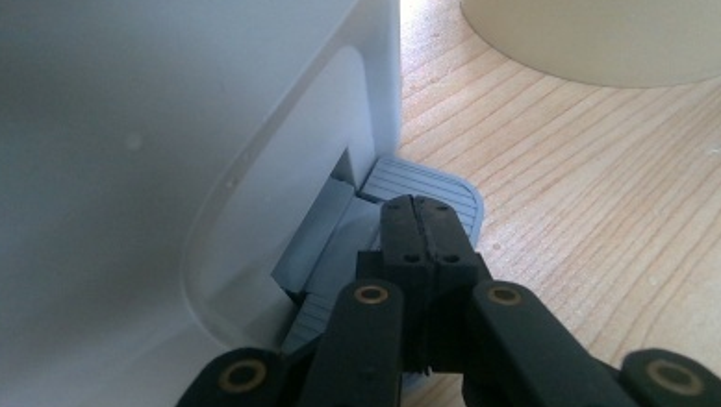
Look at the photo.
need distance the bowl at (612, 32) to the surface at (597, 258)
8.3 centimetres
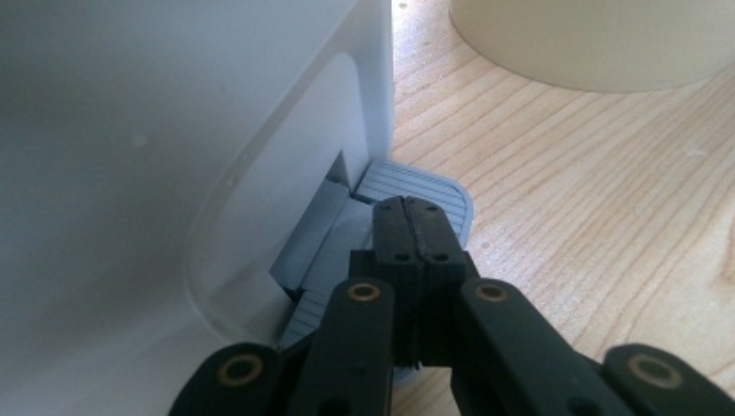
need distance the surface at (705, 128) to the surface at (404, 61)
12.5 centimetres
